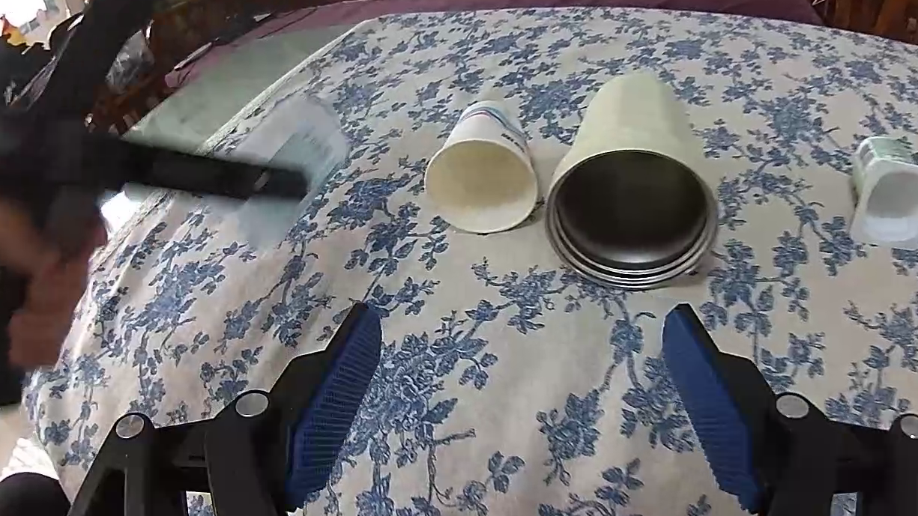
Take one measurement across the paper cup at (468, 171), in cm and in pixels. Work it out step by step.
Physical size ≈ 6.9 cm
Edge pixels: (425, 182), (529, 156)
Size in pixels = √((529 − 425)² + (182 − 156)²) = 107 px
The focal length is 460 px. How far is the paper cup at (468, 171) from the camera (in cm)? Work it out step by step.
Depth = focal length × physical size ÷ size in pixels = 460 × 6.9 ÷ 107 = 29.7 cm
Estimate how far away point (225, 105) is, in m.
0.599
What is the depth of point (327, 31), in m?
0.801
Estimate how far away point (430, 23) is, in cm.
69.9
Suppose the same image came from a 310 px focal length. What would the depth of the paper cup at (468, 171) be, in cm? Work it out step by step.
Depth = focal length × physical size ÷ size in pixels = 310 × 6.9 ÷ 107 = 20.0 cm
